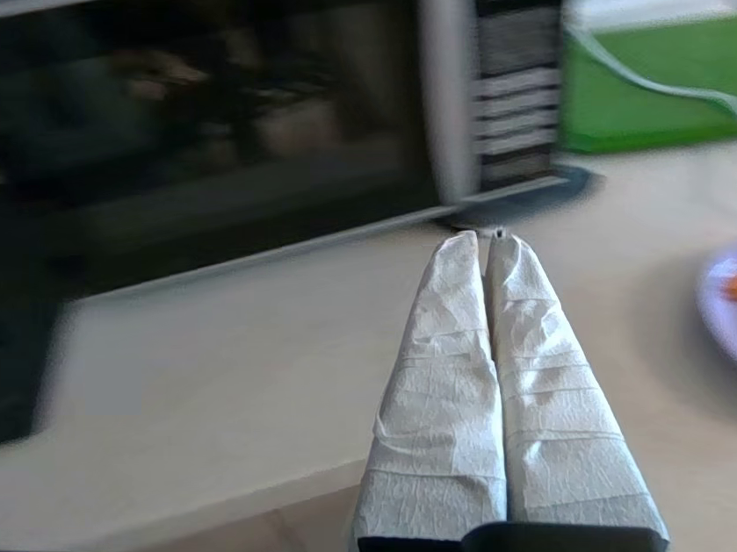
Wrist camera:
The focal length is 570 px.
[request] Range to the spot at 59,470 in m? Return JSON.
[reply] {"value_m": 0.466}
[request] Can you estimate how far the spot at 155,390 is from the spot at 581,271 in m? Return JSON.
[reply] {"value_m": 0.389}
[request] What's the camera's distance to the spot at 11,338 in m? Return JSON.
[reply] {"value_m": 0.584}
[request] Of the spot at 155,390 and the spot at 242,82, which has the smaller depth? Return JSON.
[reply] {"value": "spot at 242,82"}
